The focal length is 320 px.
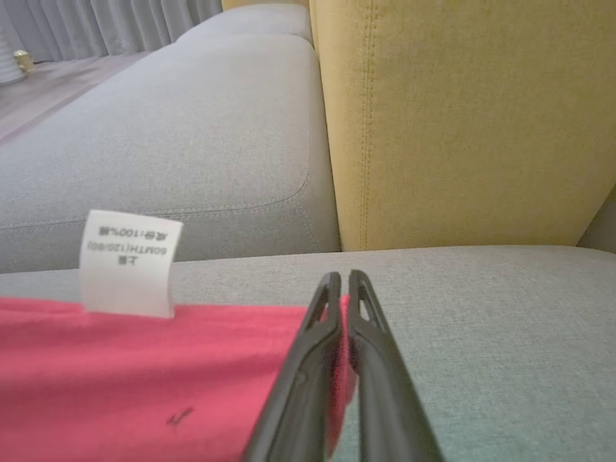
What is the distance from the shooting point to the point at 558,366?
0.158 metres

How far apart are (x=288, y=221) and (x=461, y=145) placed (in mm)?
215

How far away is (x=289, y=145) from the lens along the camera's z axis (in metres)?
0.485

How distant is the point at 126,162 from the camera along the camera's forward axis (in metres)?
0.444

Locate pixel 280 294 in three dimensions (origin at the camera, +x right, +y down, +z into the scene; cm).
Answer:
(-1.9, 4.6, 22.5)

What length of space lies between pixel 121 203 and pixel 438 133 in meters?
0.362

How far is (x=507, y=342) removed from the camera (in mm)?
173

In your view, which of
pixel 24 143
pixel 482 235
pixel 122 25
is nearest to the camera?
pixel 482 235

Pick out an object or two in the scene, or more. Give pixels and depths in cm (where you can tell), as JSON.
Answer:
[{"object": "yellow backrest", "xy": [475, 115], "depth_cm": 25.6}, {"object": "garment", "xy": [91, 372]}]

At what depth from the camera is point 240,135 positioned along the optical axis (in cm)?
49.0

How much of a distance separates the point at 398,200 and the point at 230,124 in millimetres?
317

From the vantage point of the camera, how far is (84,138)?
0.502 m

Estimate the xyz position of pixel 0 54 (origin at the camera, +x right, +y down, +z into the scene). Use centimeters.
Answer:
(-230.9, -133.1, 257.7)

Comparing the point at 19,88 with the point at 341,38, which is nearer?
the point at 341,38

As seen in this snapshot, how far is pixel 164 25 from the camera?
3106mm

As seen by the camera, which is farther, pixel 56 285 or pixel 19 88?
pixel 19 88

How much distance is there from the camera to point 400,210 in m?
0.325
